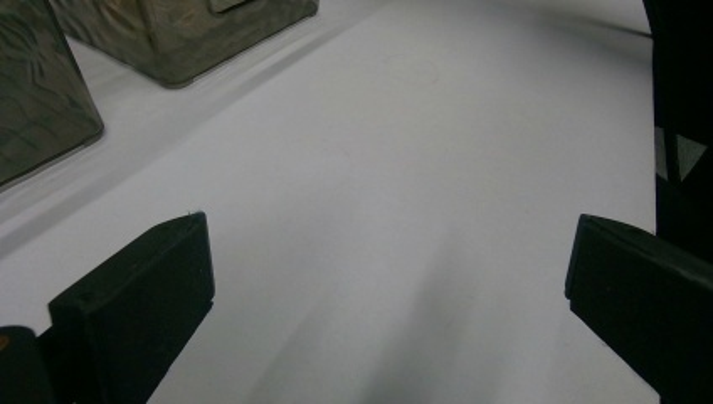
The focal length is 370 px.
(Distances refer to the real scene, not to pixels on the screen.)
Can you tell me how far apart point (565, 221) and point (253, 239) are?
15.7cm

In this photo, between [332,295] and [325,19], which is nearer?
[332,295]

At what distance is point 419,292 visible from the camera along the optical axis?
0.501 ft

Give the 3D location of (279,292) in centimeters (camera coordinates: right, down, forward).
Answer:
(-3.0, 3.5, 14.4)

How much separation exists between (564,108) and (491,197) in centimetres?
11.8

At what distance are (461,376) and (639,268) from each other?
0.287 feet

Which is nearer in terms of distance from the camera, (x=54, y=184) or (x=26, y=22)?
(x=26, y=22)

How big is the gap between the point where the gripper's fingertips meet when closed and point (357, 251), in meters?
0.050

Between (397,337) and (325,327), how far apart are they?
2.8cm

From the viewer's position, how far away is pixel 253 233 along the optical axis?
0.521 ft

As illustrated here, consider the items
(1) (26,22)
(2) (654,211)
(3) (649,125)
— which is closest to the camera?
(1) (26,22)

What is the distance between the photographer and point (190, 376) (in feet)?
0.398

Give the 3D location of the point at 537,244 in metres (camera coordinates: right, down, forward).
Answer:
(0.088, 0.021, 0.178)

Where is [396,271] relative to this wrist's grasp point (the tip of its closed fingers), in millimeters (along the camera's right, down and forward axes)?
(7, 22, 44)

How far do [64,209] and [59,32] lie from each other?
0.071 metres

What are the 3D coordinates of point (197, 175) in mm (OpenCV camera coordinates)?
(-76, -13, 174)

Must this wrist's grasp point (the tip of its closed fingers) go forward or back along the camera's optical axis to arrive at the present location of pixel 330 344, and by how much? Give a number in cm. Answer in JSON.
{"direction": "forward", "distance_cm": 2.1}

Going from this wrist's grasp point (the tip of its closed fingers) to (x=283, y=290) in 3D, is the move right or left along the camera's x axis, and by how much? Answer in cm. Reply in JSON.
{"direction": "left", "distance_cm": 3.9}

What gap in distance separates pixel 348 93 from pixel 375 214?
95mm

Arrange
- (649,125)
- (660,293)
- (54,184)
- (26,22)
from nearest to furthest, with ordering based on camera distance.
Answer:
(660,293) < (26,22) < (54,184) < (649,125)

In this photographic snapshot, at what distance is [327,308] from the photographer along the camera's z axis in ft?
0.468

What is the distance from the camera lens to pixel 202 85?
0.711 feet

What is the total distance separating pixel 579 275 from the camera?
77mm

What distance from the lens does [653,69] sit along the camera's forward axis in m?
0.316

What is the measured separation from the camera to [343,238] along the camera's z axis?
0.164m

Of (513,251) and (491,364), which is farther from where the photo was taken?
(513,251)

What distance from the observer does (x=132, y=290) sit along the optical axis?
2.43 inches
